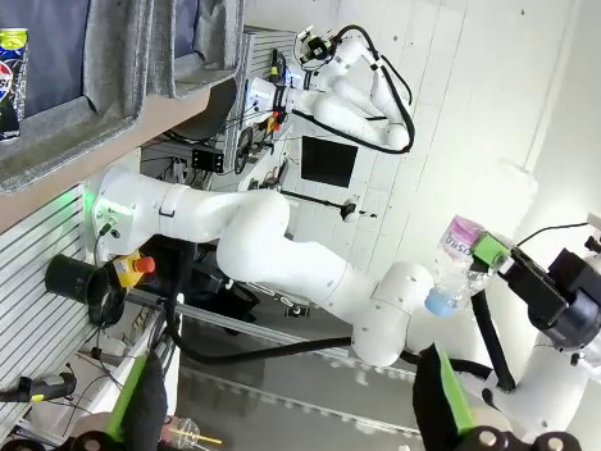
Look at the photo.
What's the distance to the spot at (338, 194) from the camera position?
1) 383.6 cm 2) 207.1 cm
1
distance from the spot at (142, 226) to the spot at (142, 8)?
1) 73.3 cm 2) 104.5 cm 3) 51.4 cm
3
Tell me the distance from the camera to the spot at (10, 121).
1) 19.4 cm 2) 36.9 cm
2
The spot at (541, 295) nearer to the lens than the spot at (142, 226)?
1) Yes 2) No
1
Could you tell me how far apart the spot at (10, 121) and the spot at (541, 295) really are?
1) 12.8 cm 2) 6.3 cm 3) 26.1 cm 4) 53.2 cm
4
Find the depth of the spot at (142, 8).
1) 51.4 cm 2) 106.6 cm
1
